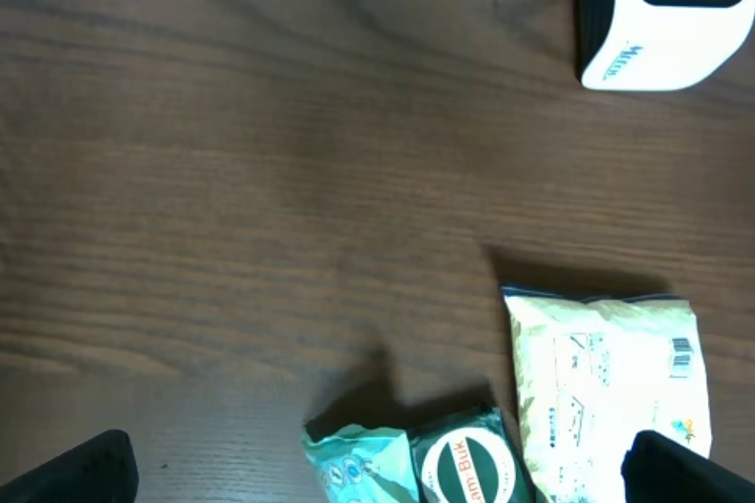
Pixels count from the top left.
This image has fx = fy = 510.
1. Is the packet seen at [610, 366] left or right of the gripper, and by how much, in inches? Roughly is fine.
Lining my fingers up with the packet seen at [610, 366] takes a sideways move of 5 in right.
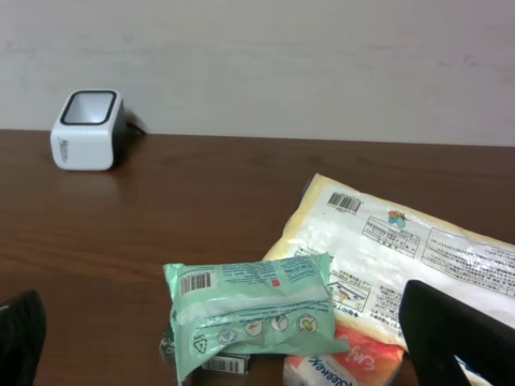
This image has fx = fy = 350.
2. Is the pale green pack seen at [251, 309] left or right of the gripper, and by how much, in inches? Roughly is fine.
Lining my fingers up with the pale green pack seen at [251, 309] takes a sideways move of 1 in right.
